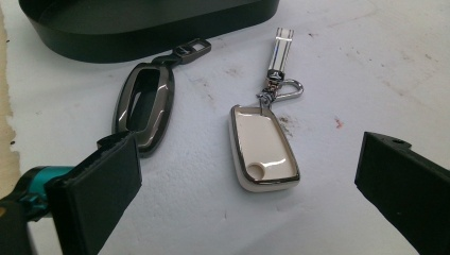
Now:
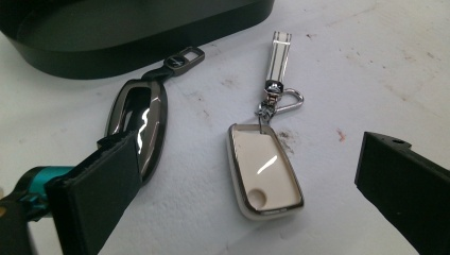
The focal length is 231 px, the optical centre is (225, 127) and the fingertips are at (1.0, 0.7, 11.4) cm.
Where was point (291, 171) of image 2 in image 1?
[289, 150]
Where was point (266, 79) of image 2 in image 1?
[269, 68]
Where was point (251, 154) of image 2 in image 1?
[251, 133]
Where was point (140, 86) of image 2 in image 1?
[150, 68]
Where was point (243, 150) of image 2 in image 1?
[244, 129]
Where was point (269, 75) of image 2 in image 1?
[271, 66]
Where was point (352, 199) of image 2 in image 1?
[347, 179]
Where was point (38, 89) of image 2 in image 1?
[55, 69]
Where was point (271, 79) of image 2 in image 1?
[273, 68]
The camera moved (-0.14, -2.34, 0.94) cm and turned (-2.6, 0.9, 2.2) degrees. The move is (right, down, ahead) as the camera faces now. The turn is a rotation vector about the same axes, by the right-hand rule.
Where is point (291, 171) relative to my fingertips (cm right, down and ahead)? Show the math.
Match in image 1: (289, 150)
Lens distortion: small
Corrected for the turn = (289, 150) rotated by (2.6, -0.9, -2.2) degrees = (286, 137)
Shift in y = 137 - 171 = -34 px
Pixels from centre = 137 - 127 = 10 px
Depth = (focal length * move down - pixels from centre * move ahead) / shift = (231 * (-2.34) - 10 * 0.94) / (-34) = (-540.54 - 9.4) / (-34) = -549.94 / (-34) = 16.2 cm
Right of the camera = (x - centre x) * depth / focal length = (291 - 225) * 16.2 / 231 = 4.6 cm
Down from the camera = (y - centre y) * depth / focal length = (171 - 127) * 16.2 / 231 = 3.1 cm
Offset = (right, down, depth) - fingertips = (4.6, 3.1, 16.2) - (1.0, 0.7, 11.4) = (3.6, 2.4, 4.8) cm
Between the fingers? no
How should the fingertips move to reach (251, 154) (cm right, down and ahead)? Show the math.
Match in image 1: (251, 133)
Lens distortion: small
Corrected for the turn = (251, 133) rotated by (2.6, -0.9, -2.2) degrees = (247, 122)
Shift in y = 122 - 154 = -32 px
Pixels from centre = 122 - 127 = -5 px
Depth = (focal length * move down - pixels from centre * move ahead) / shift = (231 * (-2.34) - (-5) * 0.94) / (-32) = (-540.54 - (-4.7)) / (-32) = -535.84 / (-32) = 16.7 cm
Right of the camera = (x - centre x) * depth / focal length = (251 - 225) * 16.7 / 231 = 1.9 cm
Down from the camera = (y - centre y) * depth / focal length = (154 - 127) * 16.7 / 231 = 2.0 cm
Offset = (right, down, depth) - fingertips = (1.9, 2.0, 16.7) - (1.0, 0.7, 11.4) = (0.9, 1.3, 5.3) cm
Between the fingers? no
